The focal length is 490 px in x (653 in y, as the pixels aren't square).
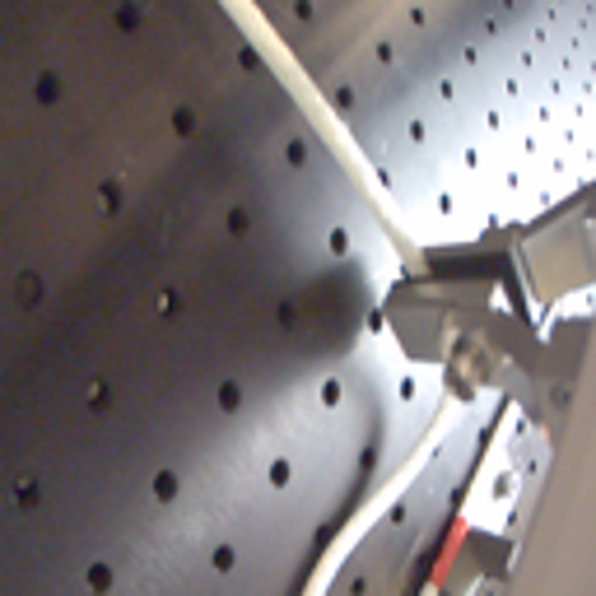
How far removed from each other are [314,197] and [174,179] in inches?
1.74

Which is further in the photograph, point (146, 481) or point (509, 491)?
point (509, 491)

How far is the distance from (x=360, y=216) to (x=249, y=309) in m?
0.046

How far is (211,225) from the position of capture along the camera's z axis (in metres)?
0.126

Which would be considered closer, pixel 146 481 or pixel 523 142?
pixel 146 481

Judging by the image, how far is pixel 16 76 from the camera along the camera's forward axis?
95 millimetres

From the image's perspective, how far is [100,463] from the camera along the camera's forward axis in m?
0.109

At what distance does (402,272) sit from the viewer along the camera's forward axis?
0.553 feet

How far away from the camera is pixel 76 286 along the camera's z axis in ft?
0.345

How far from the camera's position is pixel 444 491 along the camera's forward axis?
0.613 ft

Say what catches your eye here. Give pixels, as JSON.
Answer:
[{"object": "cable", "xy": [332, 128]}]

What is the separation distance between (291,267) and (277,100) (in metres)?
0.037

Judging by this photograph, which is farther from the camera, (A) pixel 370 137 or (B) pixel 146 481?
(A) pixel 370 137

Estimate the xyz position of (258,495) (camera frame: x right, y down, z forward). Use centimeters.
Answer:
(-1.3, 4.2, 13.6)

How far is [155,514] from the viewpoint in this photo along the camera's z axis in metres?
0.118

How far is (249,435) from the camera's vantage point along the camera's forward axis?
134 mm

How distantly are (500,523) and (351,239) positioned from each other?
13.4 centimetres

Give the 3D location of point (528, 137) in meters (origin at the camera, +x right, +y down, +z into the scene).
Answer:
(0.115, -0.063, 0.225)
